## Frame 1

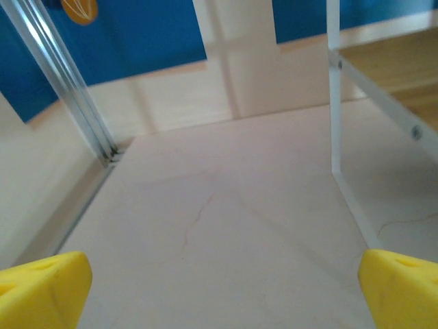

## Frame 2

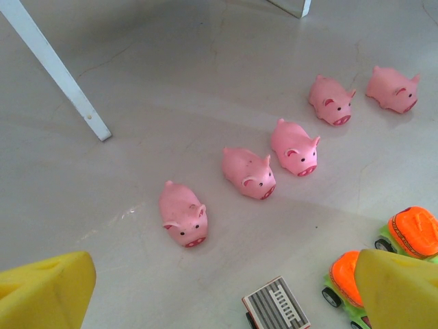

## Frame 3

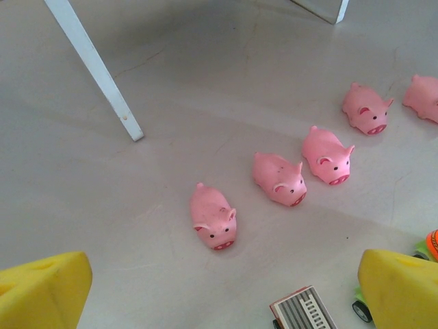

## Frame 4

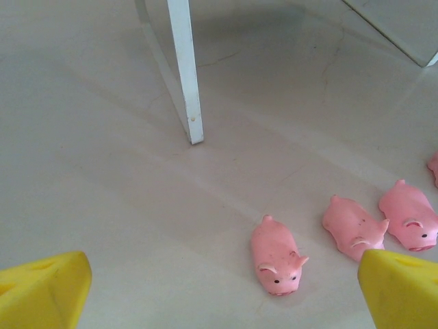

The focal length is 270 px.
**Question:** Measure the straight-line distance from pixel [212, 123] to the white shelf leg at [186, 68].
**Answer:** 88 mm

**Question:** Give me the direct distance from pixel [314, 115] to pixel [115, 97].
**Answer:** 203 mm

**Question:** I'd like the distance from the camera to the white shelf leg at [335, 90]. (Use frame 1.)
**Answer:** 291 mm

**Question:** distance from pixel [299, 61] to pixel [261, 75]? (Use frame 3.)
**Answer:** 48 mm

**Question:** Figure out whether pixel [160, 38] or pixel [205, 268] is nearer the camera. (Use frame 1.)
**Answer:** pixel [205, 268]

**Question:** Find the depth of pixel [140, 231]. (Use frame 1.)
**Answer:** 358 mm

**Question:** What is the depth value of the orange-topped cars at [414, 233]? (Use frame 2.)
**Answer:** 166 mm

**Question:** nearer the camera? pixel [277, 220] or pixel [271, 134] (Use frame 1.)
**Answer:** pixel [277, 220]

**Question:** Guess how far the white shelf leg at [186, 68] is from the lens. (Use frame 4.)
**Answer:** 176 mm

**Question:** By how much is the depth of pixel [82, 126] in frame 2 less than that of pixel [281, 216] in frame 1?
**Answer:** 55 mm

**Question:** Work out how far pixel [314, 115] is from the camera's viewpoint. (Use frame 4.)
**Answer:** 266 mm

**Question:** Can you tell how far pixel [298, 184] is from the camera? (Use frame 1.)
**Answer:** 360 mm

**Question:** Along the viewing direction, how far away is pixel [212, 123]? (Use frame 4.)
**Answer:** 260 mm

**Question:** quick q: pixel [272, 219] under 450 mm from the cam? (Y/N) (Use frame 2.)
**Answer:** Y

